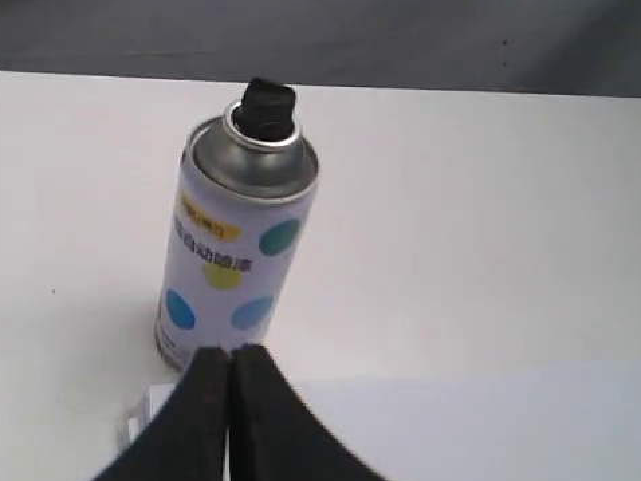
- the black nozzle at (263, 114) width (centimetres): 2
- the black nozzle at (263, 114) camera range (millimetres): 256
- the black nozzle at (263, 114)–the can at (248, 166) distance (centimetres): 2
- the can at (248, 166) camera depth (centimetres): 26
